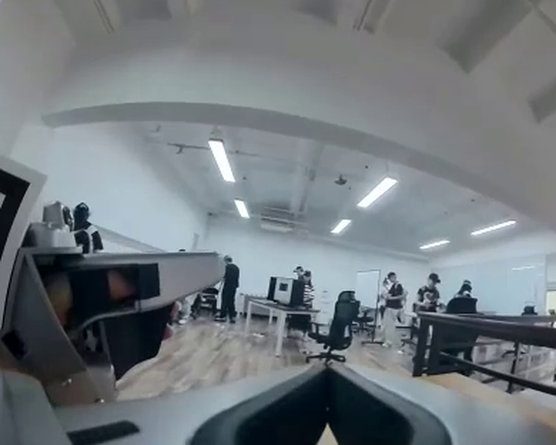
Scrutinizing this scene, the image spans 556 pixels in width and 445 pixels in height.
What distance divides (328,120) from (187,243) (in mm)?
4723

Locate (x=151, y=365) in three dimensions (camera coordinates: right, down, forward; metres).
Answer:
(-1.485, 1.491, 1.983)

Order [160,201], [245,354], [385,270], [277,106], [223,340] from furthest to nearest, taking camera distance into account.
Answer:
[385,270], [160,201], [223,340], [245,354], [277,106]

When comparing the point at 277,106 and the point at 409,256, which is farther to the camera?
the point at 409,256

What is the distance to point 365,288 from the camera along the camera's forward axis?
14.708 feet

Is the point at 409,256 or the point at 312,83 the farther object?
the point at 409,256

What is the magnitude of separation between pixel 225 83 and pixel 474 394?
218.1 cm

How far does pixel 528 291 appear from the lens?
2.277 m

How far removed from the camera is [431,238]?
460.1 centimetres

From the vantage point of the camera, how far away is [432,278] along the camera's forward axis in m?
3.071

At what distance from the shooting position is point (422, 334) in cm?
107.8

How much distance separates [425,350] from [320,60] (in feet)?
7.427

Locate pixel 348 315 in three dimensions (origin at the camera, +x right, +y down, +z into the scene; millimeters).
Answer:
(912, 1241, 2552)

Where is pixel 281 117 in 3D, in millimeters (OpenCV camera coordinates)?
(5, -692, 1394)

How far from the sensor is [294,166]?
13.533ft

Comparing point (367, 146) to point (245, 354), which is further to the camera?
point (245, 354)

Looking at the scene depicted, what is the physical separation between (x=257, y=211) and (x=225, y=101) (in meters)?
4.055

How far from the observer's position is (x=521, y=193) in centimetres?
125.1

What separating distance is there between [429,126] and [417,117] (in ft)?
0.405

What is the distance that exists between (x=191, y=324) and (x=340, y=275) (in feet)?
11.597

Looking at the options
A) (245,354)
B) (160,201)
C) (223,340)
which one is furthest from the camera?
(160,201)

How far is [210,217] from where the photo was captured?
5.412 metres

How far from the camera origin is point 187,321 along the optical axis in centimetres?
438.4
